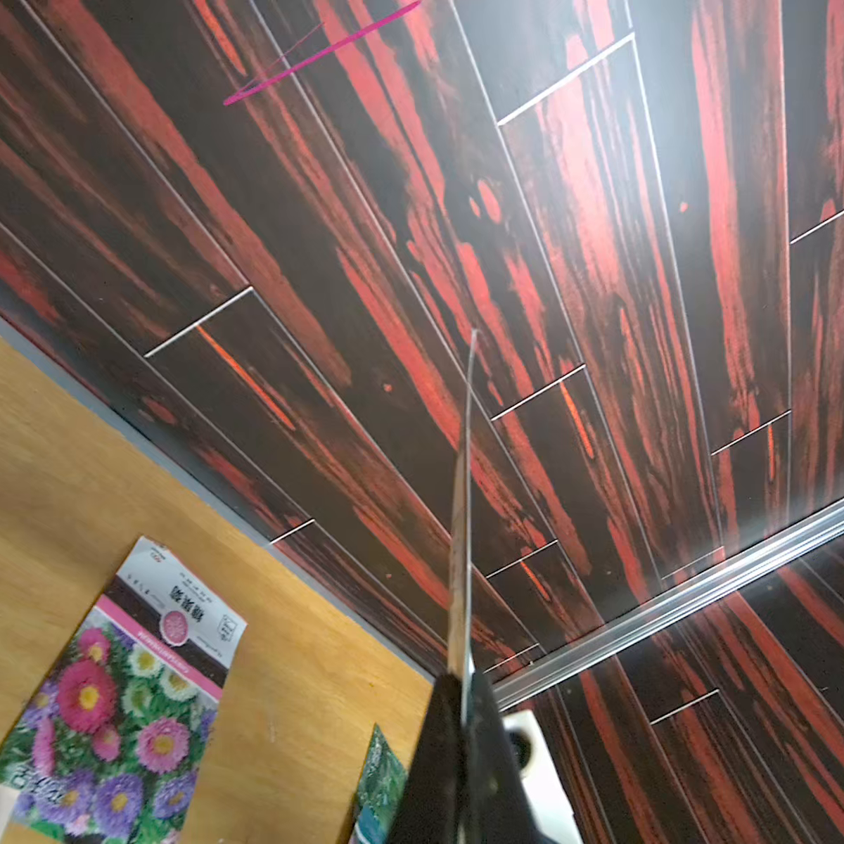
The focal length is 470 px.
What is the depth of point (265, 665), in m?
0.412
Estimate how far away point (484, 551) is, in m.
0.621
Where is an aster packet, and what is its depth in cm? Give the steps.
Position in the image: (119, 716)
Endpoints: (57, 663), (202, 759)
Size in the image = √((202 − 57)² + (759 − 663)²) = 174 px
Actual size ≈ 11.1 cm
Depth = focal length × actual size / size in the image = 470 × 11.1 / 174 = 30.0 cm
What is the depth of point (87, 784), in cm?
25.0
